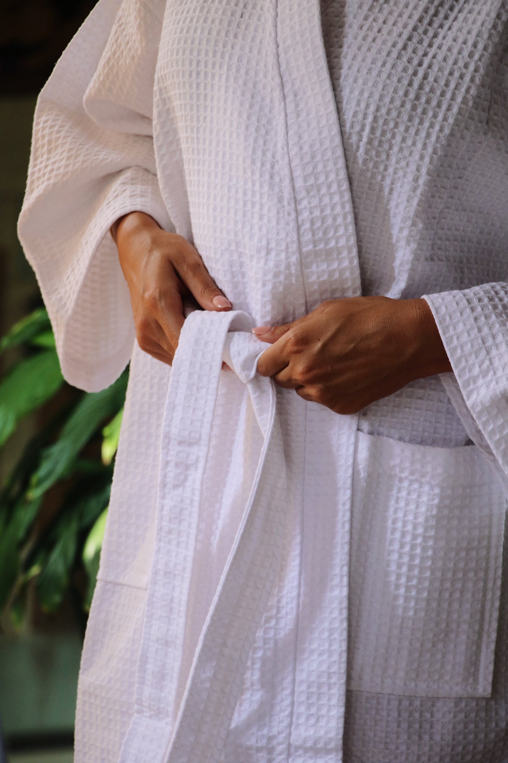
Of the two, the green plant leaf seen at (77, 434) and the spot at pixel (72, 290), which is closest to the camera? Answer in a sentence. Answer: Weighing the green plant leaf seen at (77, 434) against the spot at pixel (72, 290) for camera distance, the nearer is the spot at pixel (72, 290).
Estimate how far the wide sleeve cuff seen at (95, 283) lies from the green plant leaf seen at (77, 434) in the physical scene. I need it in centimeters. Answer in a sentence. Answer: As the crow flies, the green plant leaf seen at (77, 434) to the wide sleeve cuff seen at (95, 283) is 50.1 cm.
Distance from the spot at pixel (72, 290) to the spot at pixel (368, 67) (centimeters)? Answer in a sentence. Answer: As the crow flies, the spot at pixel (368, 67) to the spot at pixel (72, 290) is 24.9 cm.
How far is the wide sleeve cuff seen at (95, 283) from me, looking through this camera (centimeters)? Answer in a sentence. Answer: From where the picture was taken, the wide sleeve cuff seen at (95, 283) is about 70.4 cm away.
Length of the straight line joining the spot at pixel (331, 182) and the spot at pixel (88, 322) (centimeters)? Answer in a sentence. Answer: As the crow flies, the spot at pixel (331, 182) to the spot at pixel (88, 322) is 22.5 cm.
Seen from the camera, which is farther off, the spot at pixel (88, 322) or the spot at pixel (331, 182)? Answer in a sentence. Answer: Measured from the camera, the farther of the spot at pixel (88, 322) and the spot at pixel (331, 182) is the spot at pixel (88, 322).
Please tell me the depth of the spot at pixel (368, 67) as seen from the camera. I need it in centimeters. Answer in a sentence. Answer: The z-distance from the camera to the spot at pixel (368, 67) is 56.8 cm.
